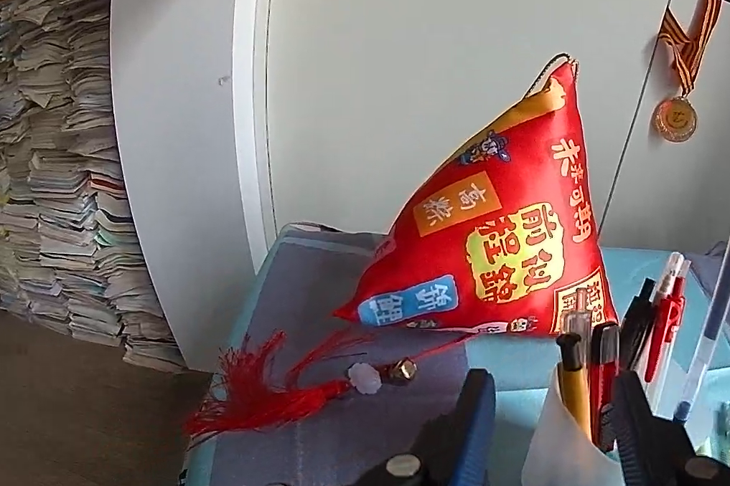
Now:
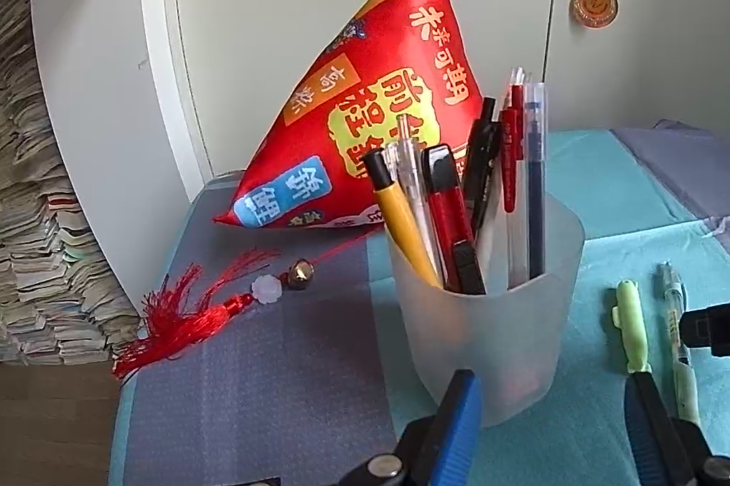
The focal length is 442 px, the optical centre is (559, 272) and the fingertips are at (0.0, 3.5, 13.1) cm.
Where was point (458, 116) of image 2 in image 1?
[580, 254]
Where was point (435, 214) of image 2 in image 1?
[593, 380]
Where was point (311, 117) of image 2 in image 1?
[449, 234]
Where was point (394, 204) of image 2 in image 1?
[579, 383]
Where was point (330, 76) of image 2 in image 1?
[470, 194]
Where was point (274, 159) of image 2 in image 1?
[405, 267]
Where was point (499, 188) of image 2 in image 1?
[643, 362]
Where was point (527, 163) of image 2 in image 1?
[672, 345]
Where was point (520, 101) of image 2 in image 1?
[677, 293]
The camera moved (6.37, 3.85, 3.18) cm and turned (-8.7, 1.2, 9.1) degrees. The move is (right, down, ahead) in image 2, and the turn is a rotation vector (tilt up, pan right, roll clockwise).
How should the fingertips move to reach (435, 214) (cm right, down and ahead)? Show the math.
Match in image 1: (593, 380)
Lens distortion: small
Corrected for the turn = (593, 380) rotated by (8.7, -1.2, -9.1) degrees = (594, 305)
Shift in x = 594 - 435 = 159 px
Pixels from centre = 594 - 559 = 35 px
Depth = (focal length × move right - pixels from centre × move ahead) / shift = (442 × 6.37 - 35 × 3.18) / 159 = (2815.54 - 111.3) / 159 = 2704.24 / 159 = 17.0 cm
Right of the camera ≈ -5.0 cm
Down from the camera ≈ -2.3 cm
From the fingertips = (right, down, depth) - fingertips = (-5.0, -2.3, 17.0) - (0.0, 3.5, 13.1) = (-5.0, -5.8, 3.9) cm
Between the fingers? no
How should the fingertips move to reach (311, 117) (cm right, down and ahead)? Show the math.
Match in image 1: (449, 234)
Lens distortion: too large to triangulate
Estimated depth ≈ 20.4 cm
Right of the camera ≈ -13.6 cm
Down from the camera ≈ -8.5 cm
From the fingertips = (right, down, depth) - fingertips = (-13.6, -8.5, 20.4) - (0.0, 3.5, 13.1) = (-13.6, -12.0, 7.3) cm
Between the fingers? no
